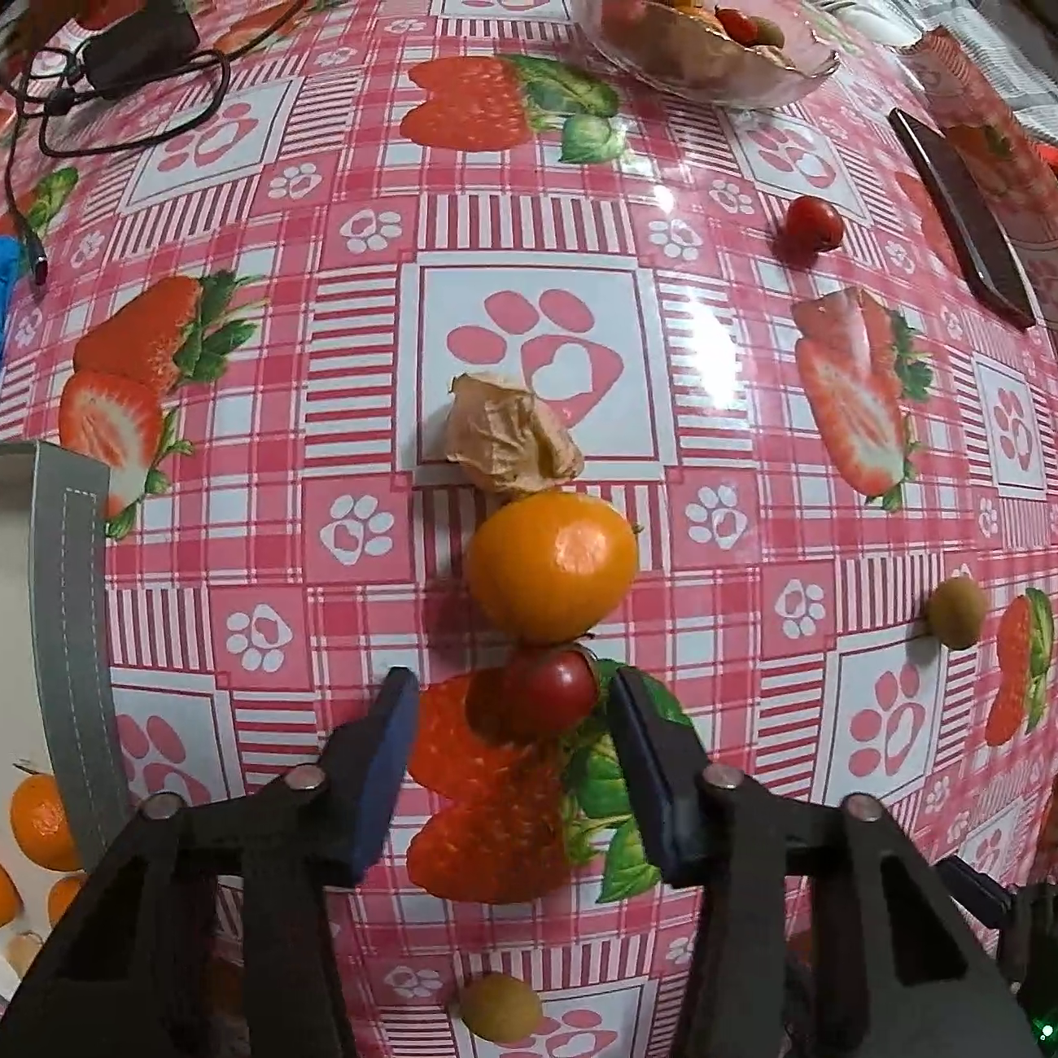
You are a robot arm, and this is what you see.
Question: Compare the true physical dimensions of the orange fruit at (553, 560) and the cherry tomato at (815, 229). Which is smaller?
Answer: the cherry tomato

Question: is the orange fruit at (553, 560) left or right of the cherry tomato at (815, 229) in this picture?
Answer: left

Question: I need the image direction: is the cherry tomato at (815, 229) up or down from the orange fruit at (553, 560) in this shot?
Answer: up

